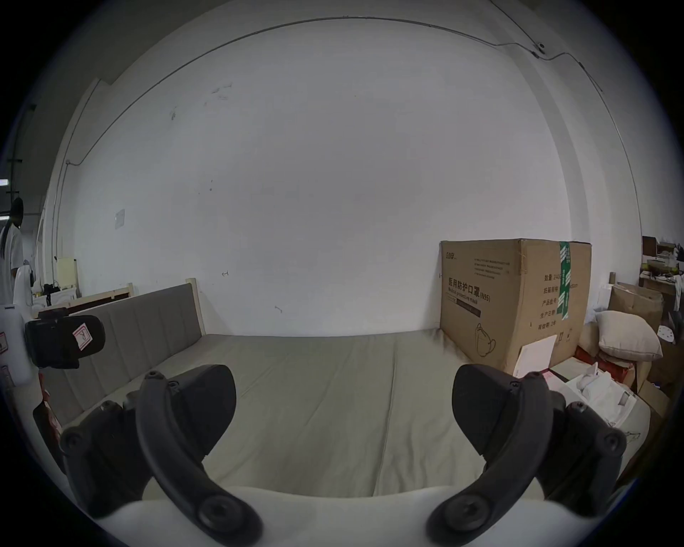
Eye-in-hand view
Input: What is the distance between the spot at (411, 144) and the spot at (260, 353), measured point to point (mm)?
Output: 1381
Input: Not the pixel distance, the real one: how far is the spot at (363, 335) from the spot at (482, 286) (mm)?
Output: 663
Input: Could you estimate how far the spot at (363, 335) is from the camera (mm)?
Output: 1072
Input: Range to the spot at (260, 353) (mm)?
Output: 891
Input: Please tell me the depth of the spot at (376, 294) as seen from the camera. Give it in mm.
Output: 1070
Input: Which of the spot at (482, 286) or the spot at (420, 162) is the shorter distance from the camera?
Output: spot at (482, 286)
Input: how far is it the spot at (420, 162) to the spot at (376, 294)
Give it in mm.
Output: 782
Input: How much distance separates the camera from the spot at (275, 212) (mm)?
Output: 1039
